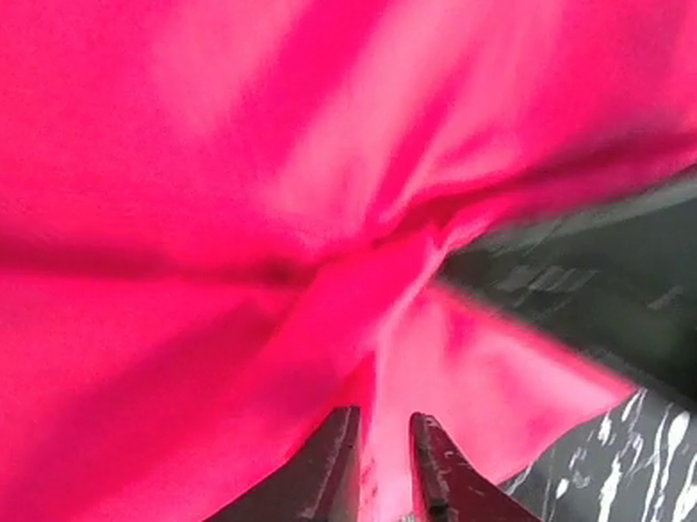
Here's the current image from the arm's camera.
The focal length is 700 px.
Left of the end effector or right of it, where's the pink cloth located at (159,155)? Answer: It's left for the pink cloth located at (159,155).
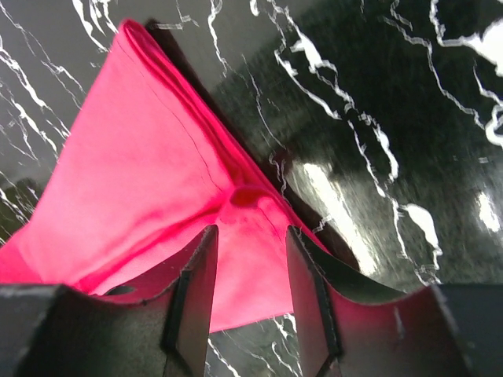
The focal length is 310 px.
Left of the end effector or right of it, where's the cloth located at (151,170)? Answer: It's left for the cloth located at (151,170).
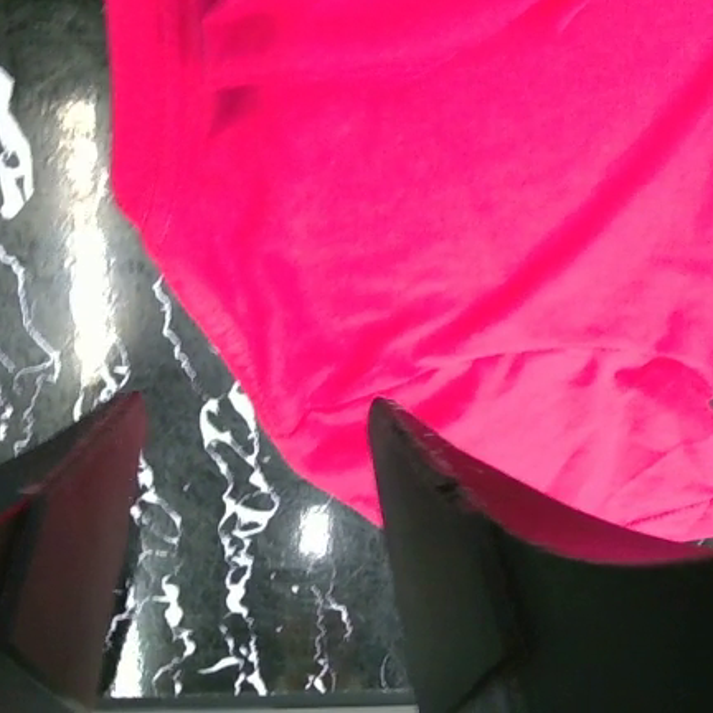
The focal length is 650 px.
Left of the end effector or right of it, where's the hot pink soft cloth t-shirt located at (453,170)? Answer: It's right for the hot pink soft cloth t-shirt located at (453,170).
